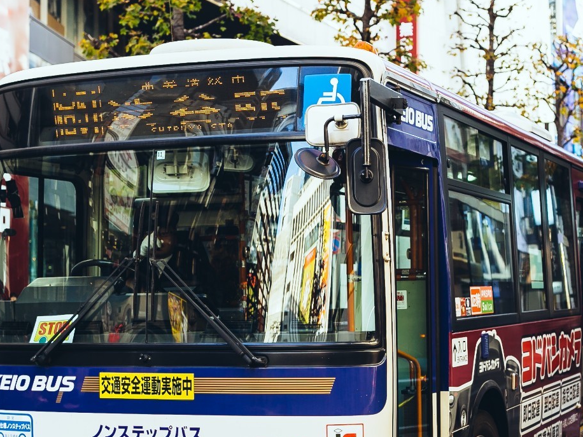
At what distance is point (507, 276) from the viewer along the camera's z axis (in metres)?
8.40

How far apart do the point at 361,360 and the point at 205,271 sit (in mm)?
913

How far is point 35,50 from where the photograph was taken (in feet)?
98.6

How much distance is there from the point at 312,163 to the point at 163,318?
112cm

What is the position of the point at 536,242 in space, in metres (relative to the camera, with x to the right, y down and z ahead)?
(1.92, 0.18, 9.34)

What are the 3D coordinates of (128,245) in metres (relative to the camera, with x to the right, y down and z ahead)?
(-0.85, 0.14, 6.27)

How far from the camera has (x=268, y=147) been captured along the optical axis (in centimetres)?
617

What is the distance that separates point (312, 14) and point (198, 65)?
17.4 m

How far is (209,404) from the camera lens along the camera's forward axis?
608 centimetres

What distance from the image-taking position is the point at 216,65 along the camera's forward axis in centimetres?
648

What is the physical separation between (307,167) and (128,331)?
1.29m

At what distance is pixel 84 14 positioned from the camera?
3429 cm

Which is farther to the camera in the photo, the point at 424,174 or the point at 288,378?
the point at 424,174

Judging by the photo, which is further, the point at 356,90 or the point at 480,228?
the point at 480,228

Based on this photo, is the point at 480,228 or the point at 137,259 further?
the point at 480,228

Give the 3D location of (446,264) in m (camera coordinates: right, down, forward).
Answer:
(0.91, 0.27, 7.02)

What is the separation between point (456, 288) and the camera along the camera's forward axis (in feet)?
23.5

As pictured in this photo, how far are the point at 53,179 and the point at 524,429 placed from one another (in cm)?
399

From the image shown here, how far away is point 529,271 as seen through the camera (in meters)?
9.00

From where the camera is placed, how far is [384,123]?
6376 millimetres

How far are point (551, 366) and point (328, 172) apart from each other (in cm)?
423
